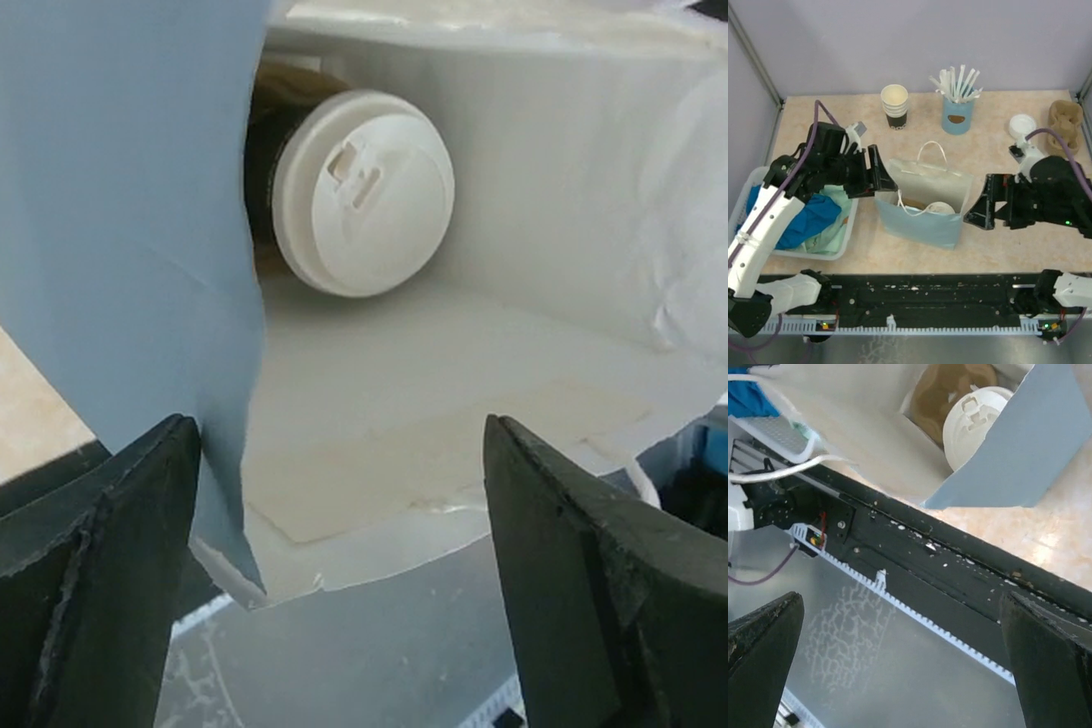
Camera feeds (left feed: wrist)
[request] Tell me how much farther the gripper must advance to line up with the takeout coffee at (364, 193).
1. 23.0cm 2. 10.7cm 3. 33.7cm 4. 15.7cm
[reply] 4
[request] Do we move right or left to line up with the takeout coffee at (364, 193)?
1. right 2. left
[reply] 1
